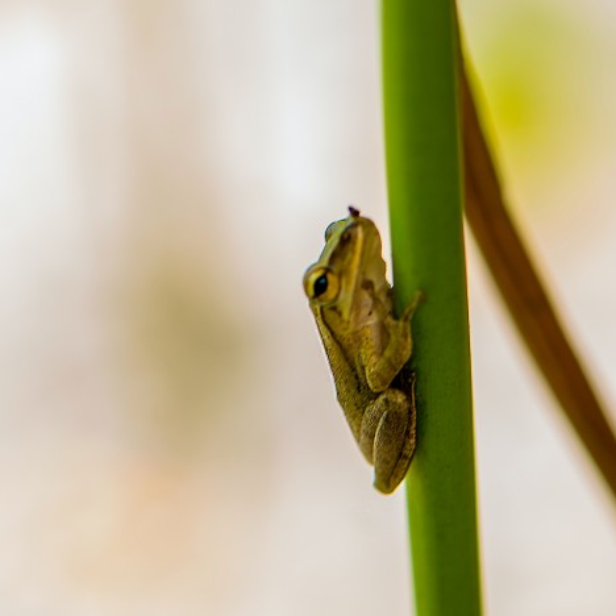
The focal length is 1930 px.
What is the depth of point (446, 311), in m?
0.119
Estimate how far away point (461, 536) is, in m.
0.122
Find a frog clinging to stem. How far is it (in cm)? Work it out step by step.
Pixel: (367, 345)
Edge pixels: (341, 217), (394, 490)
Apparent size = sqrt((394 - 341)^2 + (490 - 217)^2) = 278 px
Actual size: about 2.5 cm
Depth = focal length * actual size / apparent size = 1930 * 2.5 / 278 = 17.4 cm
